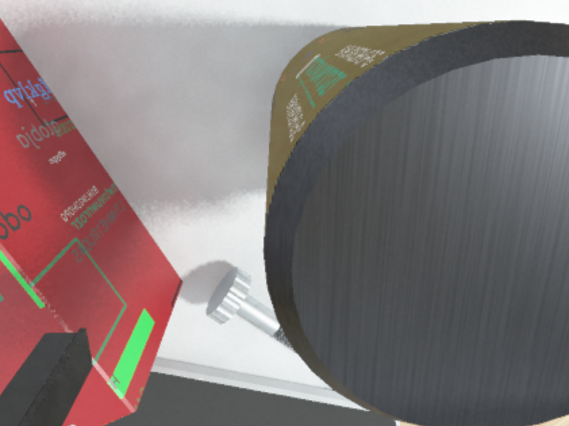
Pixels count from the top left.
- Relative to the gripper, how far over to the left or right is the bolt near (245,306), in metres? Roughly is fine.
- 0.02m to the left
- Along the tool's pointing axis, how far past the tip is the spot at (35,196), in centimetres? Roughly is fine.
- 5cm
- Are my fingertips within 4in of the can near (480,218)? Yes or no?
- yes
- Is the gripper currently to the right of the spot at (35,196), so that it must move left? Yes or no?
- yes
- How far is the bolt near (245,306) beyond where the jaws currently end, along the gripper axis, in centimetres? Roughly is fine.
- 8cm
